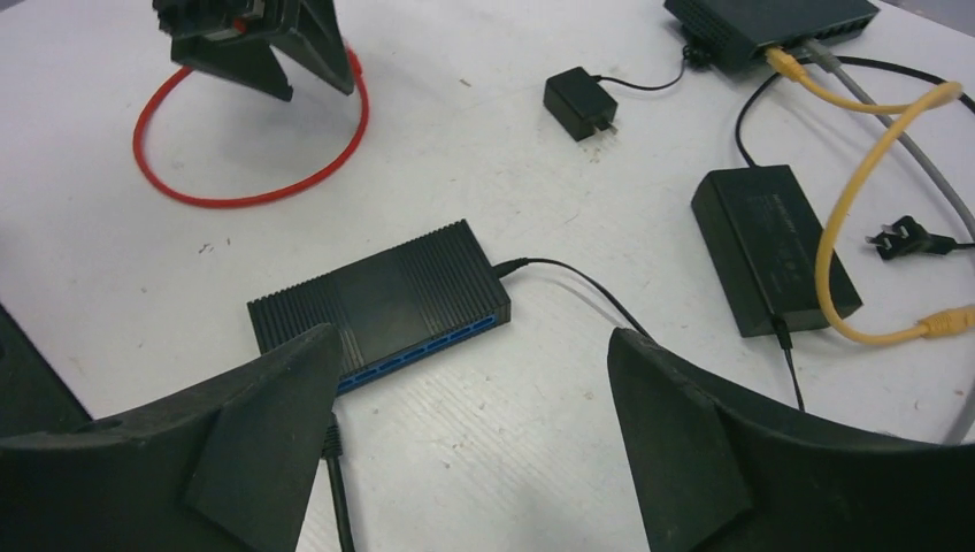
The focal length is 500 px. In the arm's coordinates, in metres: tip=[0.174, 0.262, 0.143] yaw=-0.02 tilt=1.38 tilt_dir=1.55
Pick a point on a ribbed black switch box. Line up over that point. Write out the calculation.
Ribbed black switch box: at (417, 298)
Where the gripper would land: (477, 436)
Gap right in the picture ≈ -0.034 m
Gap up in the picture ≈ 0.072 m
Picture right, in the arm's axes = (cos(yaw), sin(yaw)) = (cos(-0.02), sin(-0.02)) = (1.000, -0.020)
Picture up, in the arm's axes = (-sin(yaw), cos(yaw)) = (0.020, 1.000)
Move = gap right × picture right + gap up × picture up = -0.034 × (1.000, -0.020) + 0.072 × (0.020, 1.000) = (-0.033, 0.073) m
Target = tip + move = (0.174, 0.262) + (-0.033, 0.073) = (0.141, 0.335) m
Length of the move = √((-0.033)² + 0.073²) = 0.080 m
Lined up already (within 0.02 m)? 0.080 ≥ 0.02, so no
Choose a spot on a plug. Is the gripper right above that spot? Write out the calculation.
Plug: at (580, 104)
Where the gripper would land: (477, 436)
Gap right in the picture ≈ 0.074 m
Gap up in the picture ≈ 0.234 m
Picture right, in the arm's axes = (cos(yaw), sin(yaw)) = (cos(-0.02), sin(-0.02)) = (1.000, -0.020)
Picture up, in the arm's axes = (-sin(yaw), cos(yaw)) = (0.020, 1.000)
Move = gap right × picture right + gap up × picture up = 0.074 × (1.000, -0.020) + 0.234 × (0.020, 1.000) = (0.079, 0.233) m
Target = tip + move = (0.174, 0.262) + (0.079, 0.233) = (0.253, 0.495) m
Length of the move = √(0.079² + 0.233²) = 0.246 m
Lined up (within 0.02 m)? 0.246 ≥ 0.02, so no
